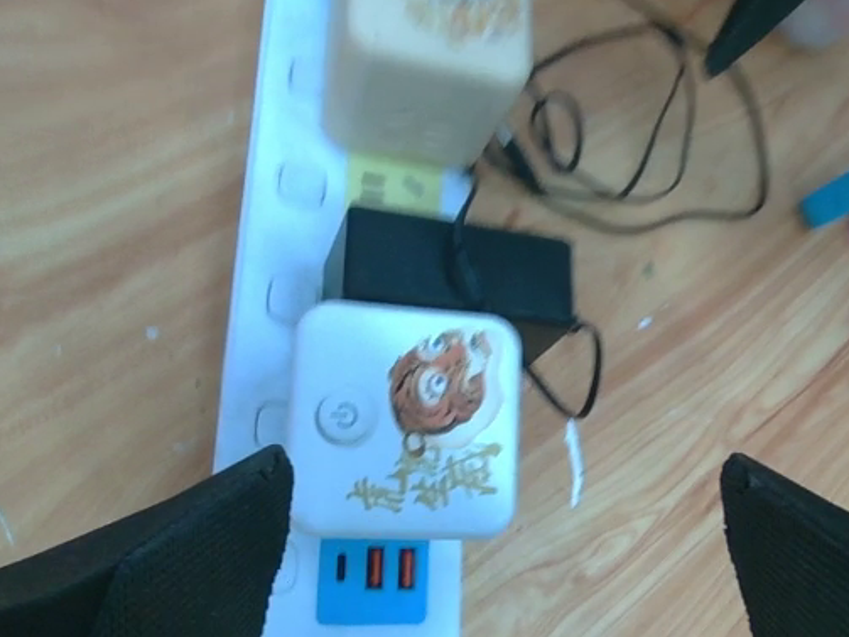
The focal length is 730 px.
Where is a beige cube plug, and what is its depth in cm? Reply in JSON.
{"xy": [427, 38], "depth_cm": 20.8}
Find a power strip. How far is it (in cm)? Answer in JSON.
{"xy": [264, 215], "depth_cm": 24.0}
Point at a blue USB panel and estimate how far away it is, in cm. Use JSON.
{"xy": [372, 582], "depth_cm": 22.4}
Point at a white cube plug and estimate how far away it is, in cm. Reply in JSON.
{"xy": [405, 421], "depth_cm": 17.5}
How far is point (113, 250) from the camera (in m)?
0.249
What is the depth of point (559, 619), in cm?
27.3
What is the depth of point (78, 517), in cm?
22.7
